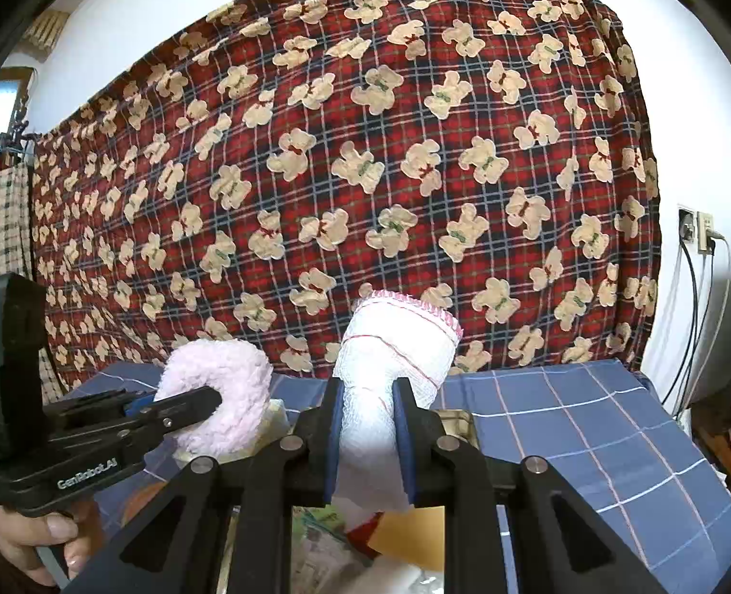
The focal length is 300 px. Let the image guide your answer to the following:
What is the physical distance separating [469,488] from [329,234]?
1.278 feet

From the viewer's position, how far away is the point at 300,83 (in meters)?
0.349

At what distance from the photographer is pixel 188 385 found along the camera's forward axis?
14.2cm

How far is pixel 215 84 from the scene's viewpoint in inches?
14.47

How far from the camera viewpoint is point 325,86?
338 millimetres

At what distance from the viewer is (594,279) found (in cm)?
37.8

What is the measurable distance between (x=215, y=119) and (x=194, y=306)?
1.099 ft

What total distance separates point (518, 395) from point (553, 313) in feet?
0.478

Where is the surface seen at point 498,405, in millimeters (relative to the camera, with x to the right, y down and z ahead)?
(186, 150, 361)

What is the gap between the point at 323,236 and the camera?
416mm

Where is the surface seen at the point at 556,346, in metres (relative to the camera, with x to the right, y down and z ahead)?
(0.326, 0.081, 0.420)

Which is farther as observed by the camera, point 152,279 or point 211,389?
point 152,279

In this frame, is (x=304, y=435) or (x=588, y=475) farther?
(x=588, y=475)

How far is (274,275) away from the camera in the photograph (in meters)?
0.439

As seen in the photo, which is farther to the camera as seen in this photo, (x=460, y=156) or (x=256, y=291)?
(x=256, y=291)

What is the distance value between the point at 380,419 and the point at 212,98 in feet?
1.817

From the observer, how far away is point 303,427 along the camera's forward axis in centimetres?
8.6

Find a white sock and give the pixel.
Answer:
(395,354)
